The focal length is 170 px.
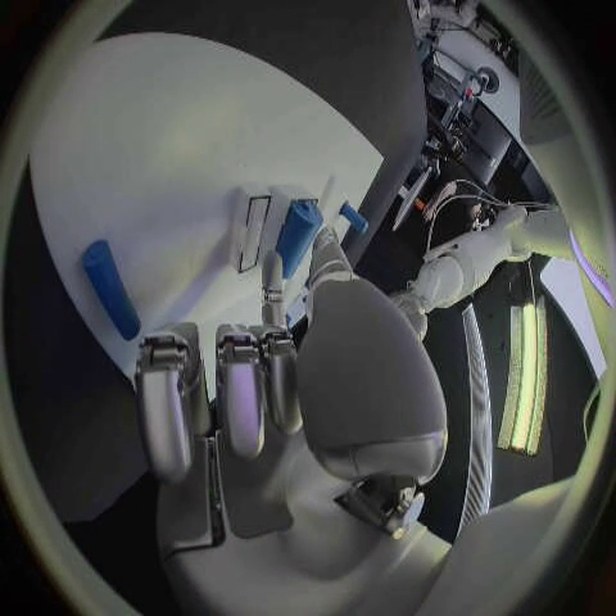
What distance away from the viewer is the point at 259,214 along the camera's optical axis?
11.4 centimetres

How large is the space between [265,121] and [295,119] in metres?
0.027

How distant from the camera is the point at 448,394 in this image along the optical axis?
3.984 ft

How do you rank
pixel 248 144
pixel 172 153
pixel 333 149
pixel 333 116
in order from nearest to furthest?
pixel 172 153, pixel 248 144, pixel 333 116, pixel 333 149

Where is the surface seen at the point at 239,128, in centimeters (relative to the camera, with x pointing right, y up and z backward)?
(-3.7, 8.1, -7.4)

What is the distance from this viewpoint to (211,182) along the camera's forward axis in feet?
0.273

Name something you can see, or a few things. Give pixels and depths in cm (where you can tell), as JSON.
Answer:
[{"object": "block", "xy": [297, 234], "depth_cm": 13.2}, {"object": "separate blue bar", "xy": [112, 289]}]

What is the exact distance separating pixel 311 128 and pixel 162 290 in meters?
0.148

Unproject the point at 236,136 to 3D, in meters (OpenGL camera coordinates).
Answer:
(-0.039, 0.079, -0.077)

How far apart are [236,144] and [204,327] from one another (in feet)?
0.441

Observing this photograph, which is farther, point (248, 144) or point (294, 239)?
point (294, 239)

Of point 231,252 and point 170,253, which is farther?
point 231,252

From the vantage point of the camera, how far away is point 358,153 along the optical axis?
0.181 meters

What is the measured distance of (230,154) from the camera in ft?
0.266

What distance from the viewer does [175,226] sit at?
80mm

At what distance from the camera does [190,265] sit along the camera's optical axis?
105mm

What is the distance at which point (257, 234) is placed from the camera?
12.5cm

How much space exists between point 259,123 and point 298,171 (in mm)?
56
